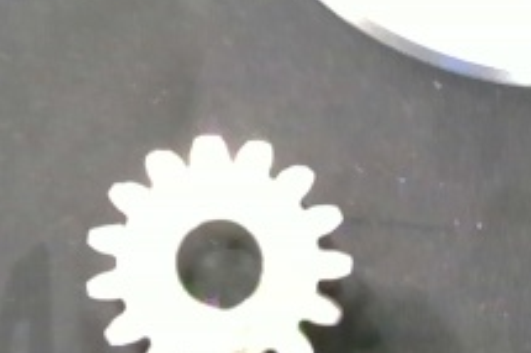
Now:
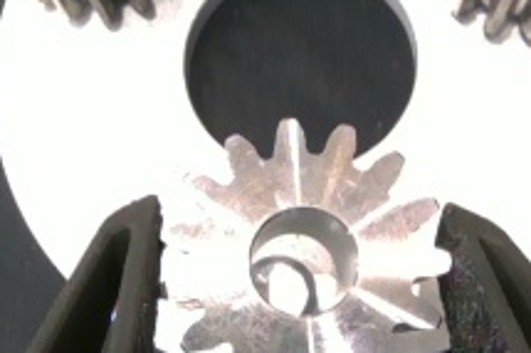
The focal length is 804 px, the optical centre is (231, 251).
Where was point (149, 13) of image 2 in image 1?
out of view
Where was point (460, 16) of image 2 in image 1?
out of view
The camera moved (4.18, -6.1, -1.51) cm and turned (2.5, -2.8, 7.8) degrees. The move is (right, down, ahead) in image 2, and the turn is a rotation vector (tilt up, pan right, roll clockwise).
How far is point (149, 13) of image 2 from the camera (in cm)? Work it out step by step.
Same point in image 1: out of view, so can't triangulate
Depth by eye ≈ 18.0 cm
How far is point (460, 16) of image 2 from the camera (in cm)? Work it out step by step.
Same point in image 1: out of view, so can't triangulate
Depth by eye ≈ 17.1 cm
